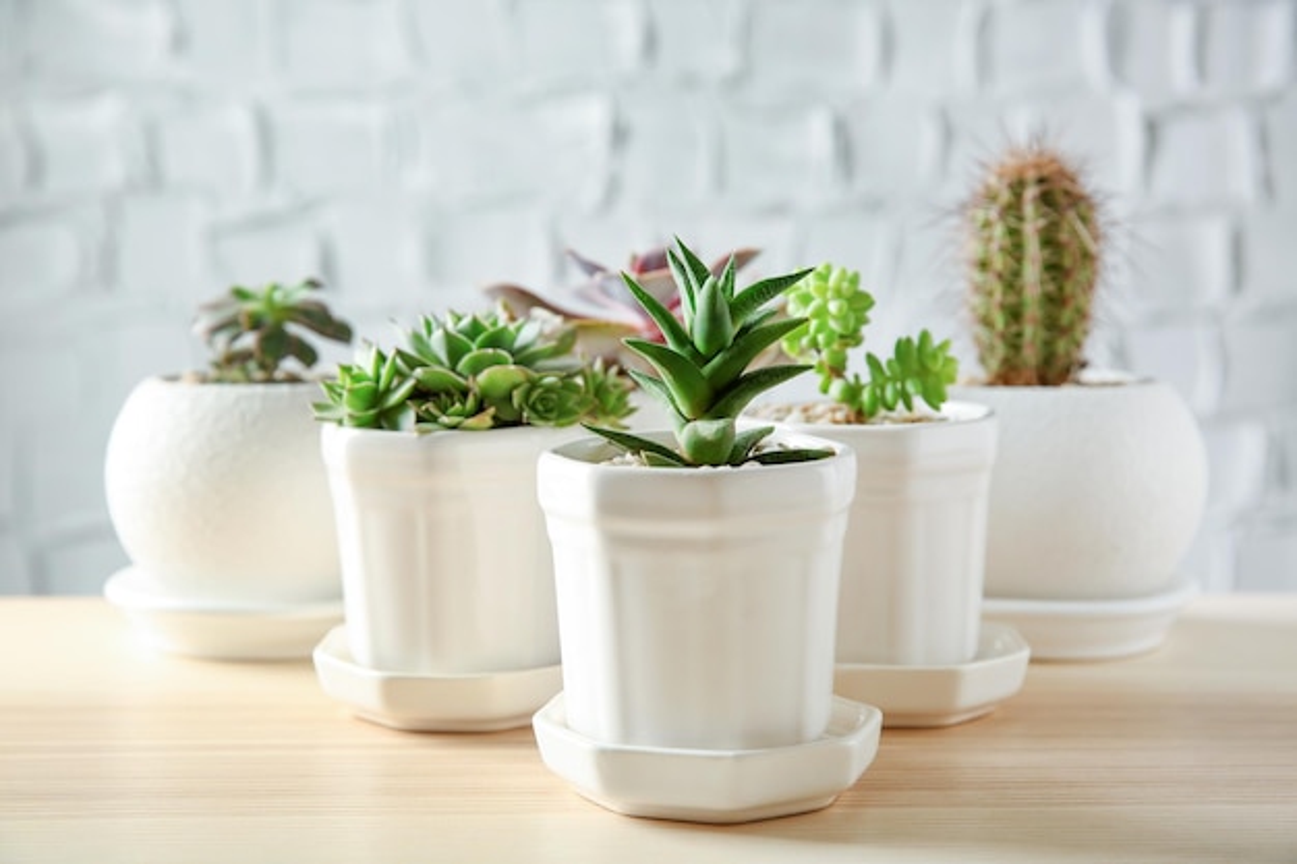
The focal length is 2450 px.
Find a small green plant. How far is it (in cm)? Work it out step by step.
Position in the image: (473, 378)
Opposite edges: (324, 386), (622, 378)
Apparent size = sqrt((622 - 324)^2 + (386 - 378)^2) = 298 px
Real size ≈ 10.2 cm
Distance = focal length * real size / apparent size = 2450 * 10.2 / 298 = 83.9 cm
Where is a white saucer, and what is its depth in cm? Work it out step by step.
Position in the image: (711, 769)
Opposite edges: (550, 769), (873, 757)
Apparent size = sqrt((873 - 550)^2 + (769 - 757)^2) = 323 px
Real size ≈ 9.6 cm
Distance = focal length * real size / apparent size = 2450 * 9.6 / 323 = 72.8 cm
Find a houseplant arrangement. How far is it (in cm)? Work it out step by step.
Position in the image: (701, 581)
Opposite edges: (688, 249), (701, 817)
Apparent size = sqrt((701 - 688)^2 + (817 - 249)^2) = 568 px
Real size ≈ 16.8 cm
Distance = focal length * real size / apparent size = 2450 * 16.8 / 568 = 72.5 cm
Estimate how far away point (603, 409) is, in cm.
86.3
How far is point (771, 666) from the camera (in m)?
0.726
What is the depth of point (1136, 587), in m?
0.948
